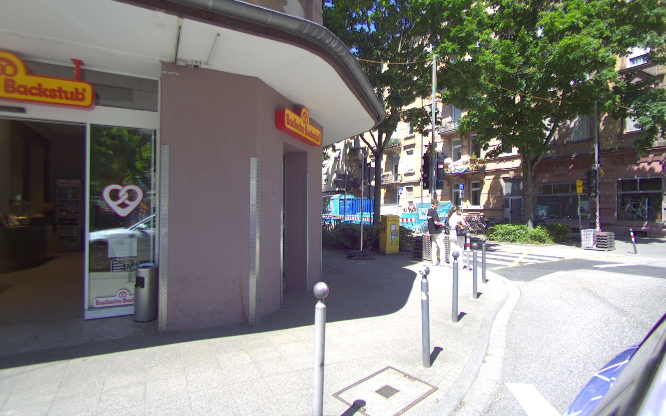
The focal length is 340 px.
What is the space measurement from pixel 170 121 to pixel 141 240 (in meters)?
1.29

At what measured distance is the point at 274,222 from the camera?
5.93 m

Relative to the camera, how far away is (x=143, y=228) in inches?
145

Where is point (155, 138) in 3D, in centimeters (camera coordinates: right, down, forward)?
(-189, -69, 375)

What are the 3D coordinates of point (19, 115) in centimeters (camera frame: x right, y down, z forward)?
(-343, -95, 382)

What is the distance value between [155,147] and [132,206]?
2.14 feet

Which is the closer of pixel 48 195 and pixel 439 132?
pixel 48 195

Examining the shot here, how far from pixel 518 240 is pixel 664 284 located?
10034mm

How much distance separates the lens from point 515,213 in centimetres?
2425

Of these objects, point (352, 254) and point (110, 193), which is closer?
point (110, 193)

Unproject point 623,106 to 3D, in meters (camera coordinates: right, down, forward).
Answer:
(12.82, -4.07, 14.94)

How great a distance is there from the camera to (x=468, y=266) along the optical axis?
9259 mm

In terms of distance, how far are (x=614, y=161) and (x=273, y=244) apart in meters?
21.2

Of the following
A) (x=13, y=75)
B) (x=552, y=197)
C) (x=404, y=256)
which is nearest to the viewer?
(x=13, y=75)

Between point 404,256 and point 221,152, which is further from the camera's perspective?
point 404,256

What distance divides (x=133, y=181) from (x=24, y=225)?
5.89m

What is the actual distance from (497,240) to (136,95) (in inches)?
683

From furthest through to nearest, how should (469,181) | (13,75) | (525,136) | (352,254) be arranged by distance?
(469,181)
(525,136)
(352,254)
(13,75)

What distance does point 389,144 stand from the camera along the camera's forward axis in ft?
116

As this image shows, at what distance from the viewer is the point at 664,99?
42.7 ft

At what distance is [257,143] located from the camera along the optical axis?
461cm

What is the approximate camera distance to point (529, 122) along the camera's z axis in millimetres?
15867

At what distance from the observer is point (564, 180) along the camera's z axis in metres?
21.1
